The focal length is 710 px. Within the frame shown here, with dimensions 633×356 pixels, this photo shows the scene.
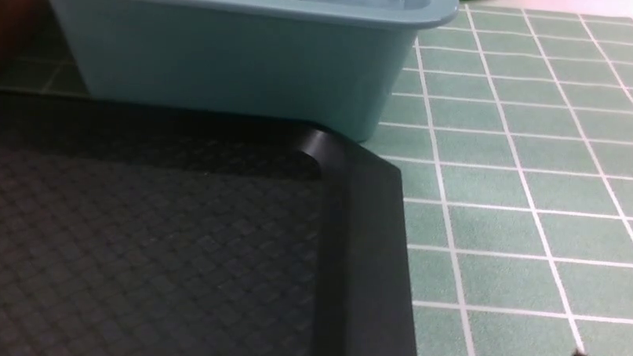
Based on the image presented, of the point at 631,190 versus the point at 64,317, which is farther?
the point at 631,190

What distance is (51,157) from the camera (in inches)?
15.63

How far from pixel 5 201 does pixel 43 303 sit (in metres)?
0.080

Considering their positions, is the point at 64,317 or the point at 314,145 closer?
the point at 64,317

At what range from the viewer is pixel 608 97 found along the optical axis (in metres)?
0.516

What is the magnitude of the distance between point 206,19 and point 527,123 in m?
0.227

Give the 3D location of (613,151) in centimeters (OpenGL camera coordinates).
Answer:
(19.0, 1.7, -45.5)

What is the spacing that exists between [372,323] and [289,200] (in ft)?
0.379

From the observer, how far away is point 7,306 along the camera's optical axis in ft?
0.998

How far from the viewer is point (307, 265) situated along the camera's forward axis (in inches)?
13.31

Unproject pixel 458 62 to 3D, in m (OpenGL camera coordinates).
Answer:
(0.108, 0.088, -0.549)

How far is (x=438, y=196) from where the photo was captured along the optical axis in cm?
40.2

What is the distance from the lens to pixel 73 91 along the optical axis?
45.9 centimetres

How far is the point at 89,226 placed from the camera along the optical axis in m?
0.351

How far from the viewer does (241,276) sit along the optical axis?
0.328 m

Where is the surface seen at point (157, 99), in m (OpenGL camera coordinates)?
(-0.093, 0.045, -0.423)

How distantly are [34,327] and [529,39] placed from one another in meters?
0.452

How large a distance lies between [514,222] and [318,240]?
0.111 metres

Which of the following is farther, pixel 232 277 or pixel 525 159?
pixel 525 159

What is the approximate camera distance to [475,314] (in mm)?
325

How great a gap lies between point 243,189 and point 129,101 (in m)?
0.096
